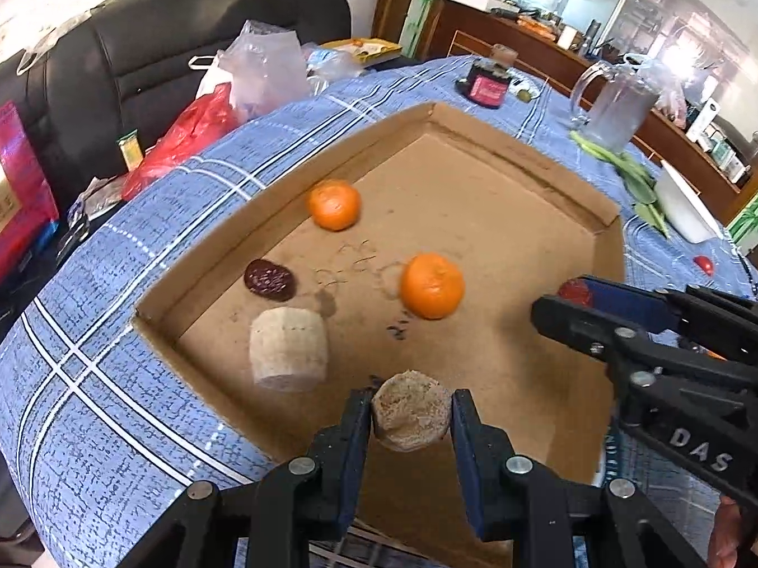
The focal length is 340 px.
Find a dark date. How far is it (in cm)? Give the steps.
Position in the image: (269, 280)
Opposite edges: (263, 298), (277, 264)
Size in the image = √((277 - 263)² + (298 - 264)²) = 37 px
Real size ≈ 1.8 cm
Depth = focal length × real size / size in the image = 340 × 1.8 / 37 = 16.5 cm
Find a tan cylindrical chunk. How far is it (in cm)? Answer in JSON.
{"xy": [410, 419], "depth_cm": 10.7}
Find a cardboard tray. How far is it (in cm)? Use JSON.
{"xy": [607, 224], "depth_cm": 27.2}
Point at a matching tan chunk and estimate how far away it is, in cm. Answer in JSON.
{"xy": [288, 348], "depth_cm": 12.7}
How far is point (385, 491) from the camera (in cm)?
13.4
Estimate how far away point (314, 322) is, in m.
0.139
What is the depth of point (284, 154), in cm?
22.5
